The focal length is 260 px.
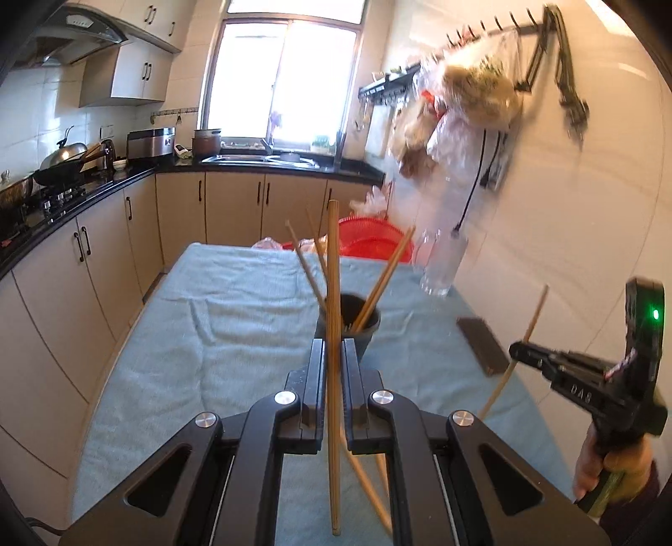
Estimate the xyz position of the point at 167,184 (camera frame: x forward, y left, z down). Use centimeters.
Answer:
(125.1, 100.9, -58.2)

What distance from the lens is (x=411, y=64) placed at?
802mm

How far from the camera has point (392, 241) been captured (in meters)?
1.059

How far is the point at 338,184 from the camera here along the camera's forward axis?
144.9 centimetres

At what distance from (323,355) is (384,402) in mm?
39

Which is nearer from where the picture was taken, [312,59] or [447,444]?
[447,444]

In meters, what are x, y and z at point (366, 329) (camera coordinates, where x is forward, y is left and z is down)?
(0.313, -0.040, 0.061)

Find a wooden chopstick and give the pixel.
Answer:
(333, 269)

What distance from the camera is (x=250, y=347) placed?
0.367 metres

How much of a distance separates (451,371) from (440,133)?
677 mm

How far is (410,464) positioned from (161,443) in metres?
0.300

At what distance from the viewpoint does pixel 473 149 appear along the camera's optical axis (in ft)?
2.120

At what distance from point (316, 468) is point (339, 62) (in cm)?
227.4

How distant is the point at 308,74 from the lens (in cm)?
151.2

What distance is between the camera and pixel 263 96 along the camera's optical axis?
157.0 cm

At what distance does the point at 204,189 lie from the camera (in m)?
1.330

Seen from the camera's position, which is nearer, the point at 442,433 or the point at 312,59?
the point at 442,433
